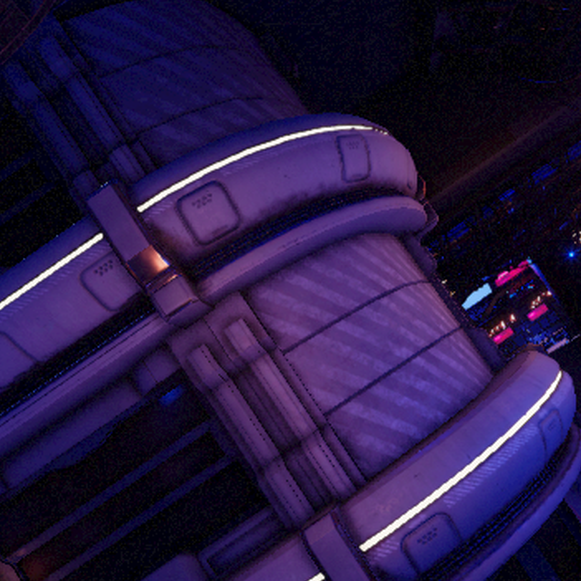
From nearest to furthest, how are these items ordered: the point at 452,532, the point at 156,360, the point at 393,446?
the point at 452,532, the point at 393,446, the point at 156,360

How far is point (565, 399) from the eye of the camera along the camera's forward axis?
695cm

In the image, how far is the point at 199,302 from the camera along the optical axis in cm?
657

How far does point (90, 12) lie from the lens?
28.4 ft

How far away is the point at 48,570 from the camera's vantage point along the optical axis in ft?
24.1

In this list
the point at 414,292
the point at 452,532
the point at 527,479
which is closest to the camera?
the point at 452,532

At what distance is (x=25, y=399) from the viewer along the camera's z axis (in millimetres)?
6855

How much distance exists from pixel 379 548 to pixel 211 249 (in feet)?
13.5

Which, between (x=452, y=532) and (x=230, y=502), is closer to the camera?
(x=452, y=532)

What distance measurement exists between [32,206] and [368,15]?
856cm

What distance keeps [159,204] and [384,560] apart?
4.84 metres

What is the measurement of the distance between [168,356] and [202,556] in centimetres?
269

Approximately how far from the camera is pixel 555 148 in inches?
692

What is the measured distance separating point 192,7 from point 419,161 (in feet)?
26.4

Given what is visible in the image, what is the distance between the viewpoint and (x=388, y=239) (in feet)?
29.1

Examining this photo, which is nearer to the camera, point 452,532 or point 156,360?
point 452,532

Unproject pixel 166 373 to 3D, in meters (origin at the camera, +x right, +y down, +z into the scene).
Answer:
(-1.62, 1.15, 7.22)

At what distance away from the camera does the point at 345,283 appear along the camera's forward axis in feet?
24.9

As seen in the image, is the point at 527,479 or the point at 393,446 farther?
the point at 393,446

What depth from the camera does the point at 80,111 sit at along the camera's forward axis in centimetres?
817

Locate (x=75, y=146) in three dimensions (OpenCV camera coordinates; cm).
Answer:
(-287, -188, 797)

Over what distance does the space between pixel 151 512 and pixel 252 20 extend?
353 inches

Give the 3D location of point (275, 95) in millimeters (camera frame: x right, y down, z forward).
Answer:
(-172, -3086, 9217)
